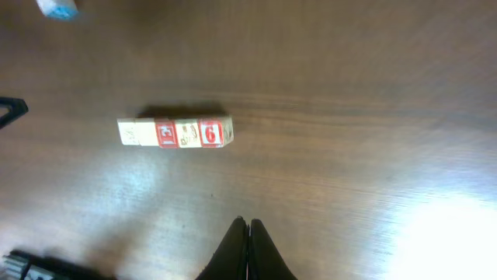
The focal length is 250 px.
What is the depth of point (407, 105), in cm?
23.9
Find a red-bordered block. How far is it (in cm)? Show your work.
Location: (165, 125)
Opposite edges: (164, 121), (169, 148)
Span in the image = √((169 − 164)² + (148 − 121)²) = 27 px
Actual span ≈ 3.3 cm
Depth = focal length × actual span / span in the image = 250 × 3.3 / 27 = 30.6 cm
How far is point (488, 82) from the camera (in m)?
0.214
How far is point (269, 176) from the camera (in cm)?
30.8
